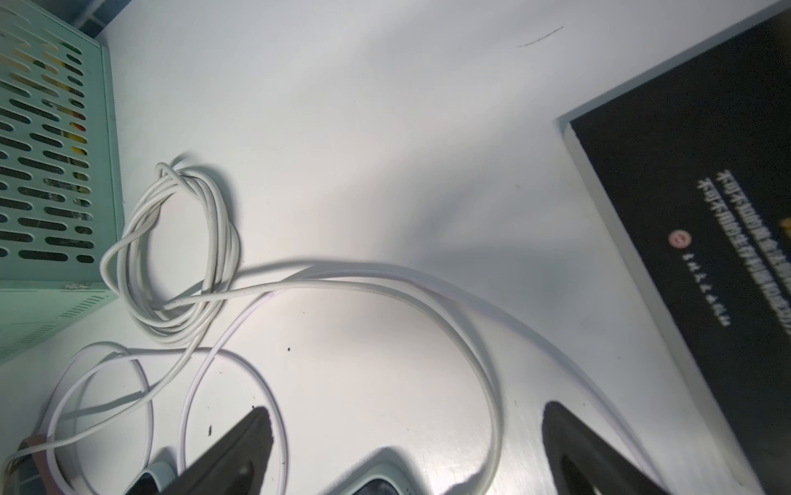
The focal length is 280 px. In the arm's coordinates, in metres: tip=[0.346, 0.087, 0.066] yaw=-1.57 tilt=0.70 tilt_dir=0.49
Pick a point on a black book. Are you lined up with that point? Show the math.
Black book: at (682, 150)
Where the gripper would land if lowered vertically: (440, 375)
Offset right in the image ≈ 0.104 m
Offset up in the image ≈ 0.093 m
Image right, in the arm's axes = (cos(yaw), sin(yaw)) = (cos(-1.57), sin(-1.57)) = (0.001, -1.000)
Image up, in the arm's axes = (-sin(yaw), cos(yaw)) = (1.000, 0.001)
Move = offset right · image right + offset up · image up = 0.104 · (0.001, -1.000) + 0.093 · (1.000, 0.001) = (0.093, -0.104) m
Goal = tip + move = (0.346, 0.087) + (0.093, -0.104) = (0.439, -0.017) m
Distance to move = √(0.093² + (-0.104)²) = 0.140 m
Lined up (within 0.02 m)? 0.140 ≥ 0.02, so no
